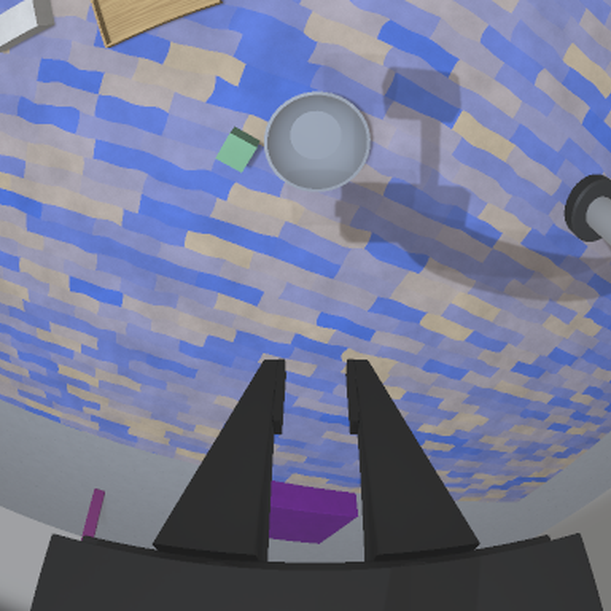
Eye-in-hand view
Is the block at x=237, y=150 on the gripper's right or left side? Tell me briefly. Left for the block at x=237, y=150.
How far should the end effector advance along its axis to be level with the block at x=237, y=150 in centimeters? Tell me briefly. About 27.5 centimeters along the axis.
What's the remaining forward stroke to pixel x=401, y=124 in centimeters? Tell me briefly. Close to 31.1 centimeters.
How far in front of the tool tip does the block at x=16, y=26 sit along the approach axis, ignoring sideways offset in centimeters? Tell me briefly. Still 26.0 centimeters.
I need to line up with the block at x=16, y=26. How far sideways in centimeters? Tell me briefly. Approximately 28.6 centimeters to the left.
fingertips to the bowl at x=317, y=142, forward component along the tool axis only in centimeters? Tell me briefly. Close to 30.3 centimeters.
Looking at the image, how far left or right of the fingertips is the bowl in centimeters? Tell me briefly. It's 0.1 centimeters to the right.
